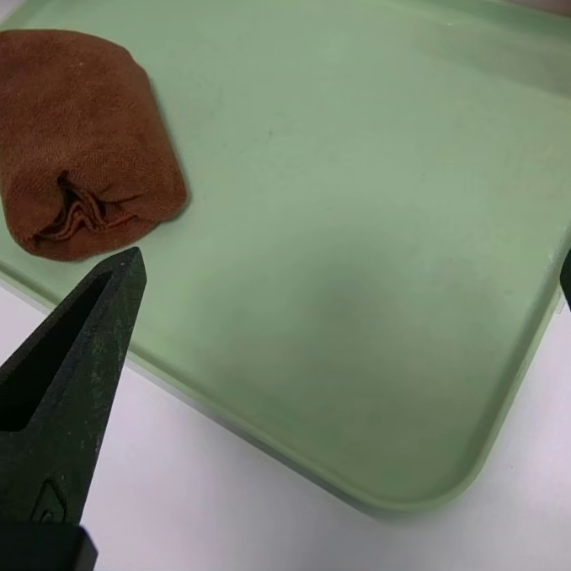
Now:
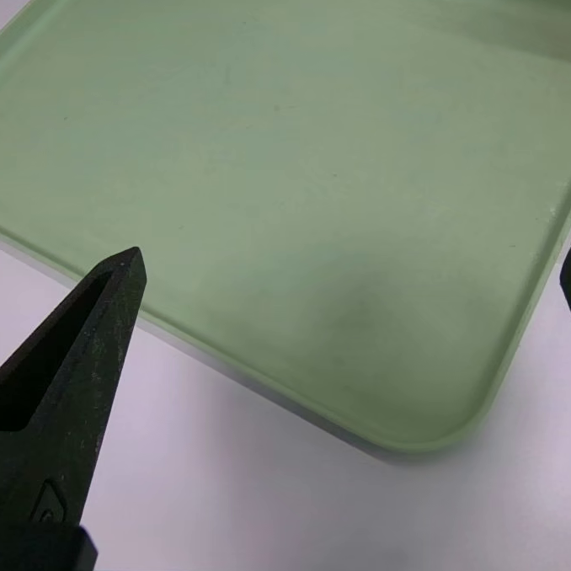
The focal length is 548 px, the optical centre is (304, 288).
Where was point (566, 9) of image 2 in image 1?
[570, 43]
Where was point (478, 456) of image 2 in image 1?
[469, 516]
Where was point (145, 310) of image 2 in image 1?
hidden
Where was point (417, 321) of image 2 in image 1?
[409, 368]
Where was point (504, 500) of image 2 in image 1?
[495, 565]
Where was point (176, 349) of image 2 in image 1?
[158, 388]
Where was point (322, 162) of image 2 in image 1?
[316, 194]
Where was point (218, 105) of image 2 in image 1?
[209, 128]
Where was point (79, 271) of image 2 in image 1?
[59, 300]
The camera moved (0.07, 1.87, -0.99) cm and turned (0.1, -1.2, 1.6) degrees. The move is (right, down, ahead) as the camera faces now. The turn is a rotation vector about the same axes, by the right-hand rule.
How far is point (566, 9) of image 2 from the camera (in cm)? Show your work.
Match in image 1: (570, 43)
Lens distortion: small
Corrected for the turn = (570, 43) rotated by (-0.1, 1.2, -1.6) degrees = (577, 34)
Parallax in y = 34 − 9 = 25 px
Pixels from centre = 34 − 288 = -254 px
Depth = (focal length × move down − pixels from centre × move ahead) / parallax = (548 × 1.87 − (-254) × (-0.99)) / 25 = (1024.76 − 251.46) / 25 = 773.3 / 25 = 30.9 cm
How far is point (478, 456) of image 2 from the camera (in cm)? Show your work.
Match in image 1: (469, 516)
Lens distortion: small
Corrected for the turn = (469, 516) rotated by (-0.1, 1.2, -1.6) degrees = (488, 514)
Parallax in y = 514 − 456 = 58 px
Pixels from centre = 514 − 288 = 226 px
Depth = (focal length × move down − pixels from centre × move ahead) / parallax = (548 × 1.87 − 226 × (-0.99)) / 58 = (1024.76 − (-223.74)) / 58 = 1248.5 / 58 = 21.5 cm
